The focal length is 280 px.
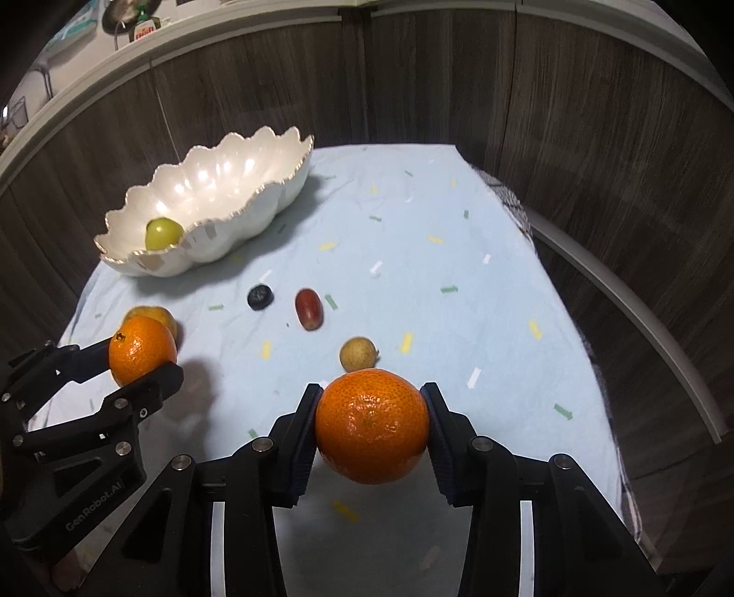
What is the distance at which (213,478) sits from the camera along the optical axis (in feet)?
0.20

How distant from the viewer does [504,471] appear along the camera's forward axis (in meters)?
0.06

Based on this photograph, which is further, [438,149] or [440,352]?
[438,149]

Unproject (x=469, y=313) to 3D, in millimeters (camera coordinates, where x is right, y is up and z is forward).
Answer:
(70, 2, 195)

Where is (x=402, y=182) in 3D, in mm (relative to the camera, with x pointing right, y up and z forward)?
(37, 165, 318)

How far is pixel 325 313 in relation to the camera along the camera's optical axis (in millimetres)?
205

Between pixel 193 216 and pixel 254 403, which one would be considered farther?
pixel 193 216

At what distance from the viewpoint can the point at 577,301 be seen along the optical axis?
1.174 ft

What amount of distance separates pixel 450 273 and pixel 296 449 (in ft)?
0.60

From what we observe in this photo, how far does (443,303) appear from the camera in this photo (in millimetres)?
202

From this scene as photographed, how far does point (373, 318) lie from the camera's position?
199 millimetres

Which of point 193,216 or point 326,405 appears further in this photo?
point 193,216

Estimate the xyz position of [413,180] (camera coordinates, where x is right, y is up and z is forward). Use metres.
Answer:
(0.051, 0.169, 0.319)

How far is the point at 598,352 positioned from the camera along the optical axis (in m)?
0.35

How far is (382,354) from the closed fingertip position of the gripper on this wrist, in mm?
54

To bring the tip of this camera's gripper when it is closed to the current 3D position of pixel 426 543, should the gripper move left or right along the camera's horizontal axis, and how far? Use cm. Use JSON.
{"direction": "right", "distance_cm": 2.7}

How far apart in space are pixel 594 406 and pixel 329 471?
0.571 ft

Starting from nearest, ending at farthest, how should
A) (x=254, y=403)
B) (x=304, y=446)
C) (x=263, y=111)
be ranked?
(x=304, y=446)
(x=254, y=403)
(x=263, y=111)

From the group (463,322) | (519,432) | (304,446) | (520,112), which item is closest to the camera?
(304,446)

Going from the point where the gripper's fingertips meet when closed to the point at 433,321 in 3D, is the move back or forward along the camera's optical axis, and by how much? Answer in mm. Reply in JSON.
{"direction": "forward", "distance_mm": 65}

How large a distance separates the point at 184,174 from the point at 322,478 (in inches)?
17.18

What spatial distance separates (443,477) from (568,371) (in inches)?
5.56

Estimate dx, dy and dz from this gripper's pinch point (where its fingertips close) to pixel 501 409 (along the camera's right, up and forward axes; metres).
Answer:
(0.077, -0.019, 0.022)

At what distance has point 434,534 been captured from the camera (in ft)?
0.37

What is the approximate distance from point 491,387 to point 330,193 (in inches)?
10.67

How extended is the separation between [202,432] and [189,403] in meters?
0.03

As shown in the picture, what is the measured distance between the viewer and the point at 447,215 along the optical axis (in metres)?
0.27
